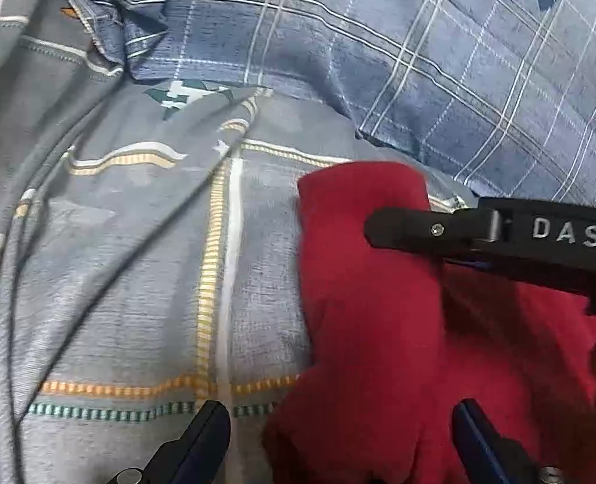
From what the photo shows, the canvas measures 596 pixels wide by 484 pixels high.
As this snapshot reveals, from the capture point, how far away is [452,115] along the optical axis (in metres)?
0.416

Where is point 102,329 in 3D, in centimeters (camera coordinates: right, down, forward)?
(-9.2, 3.6, 15.0)

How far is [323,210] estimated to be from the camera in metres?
0.207

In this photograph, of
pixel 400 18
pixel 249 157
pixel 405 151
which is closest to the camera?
pixel 249 157

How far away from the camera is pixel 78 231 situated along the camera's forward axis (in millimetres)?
176

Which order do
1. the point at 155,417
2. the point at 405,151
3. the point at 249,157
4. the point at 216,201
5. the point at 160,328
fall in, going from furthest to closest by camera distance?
1. the point at 405,151
2. the point at 249,157
3. the point at 216,201
4. the point at 160,328
5. the point at 155,417

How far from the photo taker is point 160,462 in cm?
7.8

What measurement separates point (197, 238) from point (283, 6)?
29.6cm

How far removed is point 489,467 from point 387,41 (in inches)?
16.57

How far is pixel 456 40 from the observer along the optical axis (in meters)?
0.374

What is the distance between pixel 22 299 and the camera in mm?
137

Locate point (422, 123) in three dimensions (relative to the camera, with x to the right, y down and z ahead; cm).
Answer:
(14.9, -15.2, 42.5)

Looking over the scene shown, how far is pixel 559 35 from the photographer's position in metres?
0.359

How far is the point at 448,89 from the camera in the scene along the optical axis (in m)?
0.400

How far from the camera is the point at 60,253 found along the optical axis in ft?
0.535

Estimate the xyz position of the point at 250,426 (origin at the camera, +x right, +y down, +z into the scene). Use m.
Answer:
(-0.021, 0.076, 0.140)

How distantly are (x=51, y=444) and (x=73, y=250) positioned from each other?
0.098 metres

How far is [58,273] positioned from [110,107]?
0.181 metres

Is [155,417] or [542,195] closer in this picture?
[155,417]

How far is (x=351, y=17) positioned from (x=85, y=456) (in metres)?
0.440

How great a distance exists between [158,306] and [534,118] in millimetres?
510

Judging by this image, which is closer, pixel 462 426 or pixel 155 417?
pixel 462 426

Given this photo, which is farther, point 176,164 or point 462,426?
point 176,164
